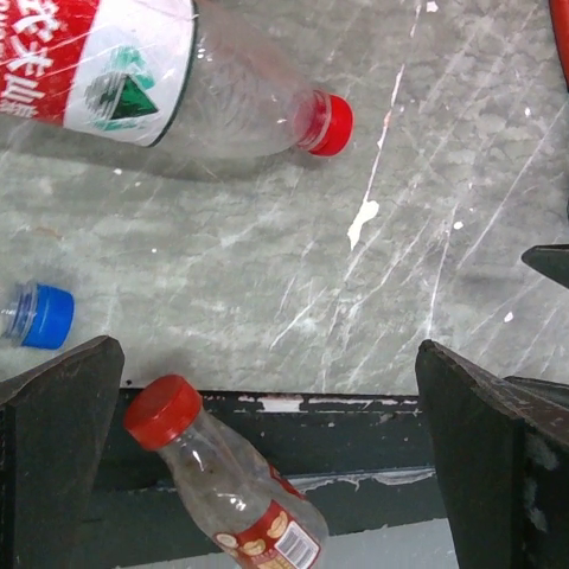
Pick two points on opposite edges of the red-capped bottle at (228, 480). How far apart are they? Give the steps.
Physical size ≈ 5.3 cm
Edge pixels: (192, 517), (257, 451)
Apparent size = √((257 - 192)² + (517 - 451)²) = 93 px
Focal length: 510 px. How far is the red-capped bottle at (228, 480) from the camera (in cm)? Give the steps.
Depth = focal length · physical size / apparent size = 510 · 5.3 / 93 = 29.1 cm
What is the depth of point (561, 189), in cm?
40.3
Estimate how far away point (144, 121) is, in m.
0.206
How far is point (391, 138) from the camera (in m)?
0.318
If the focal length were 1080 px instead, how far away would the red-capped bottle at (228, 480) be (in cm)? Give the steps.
Depth = focal length · physical size / apparent size = 1080 · 5.3 / 93 = 61.5 cm
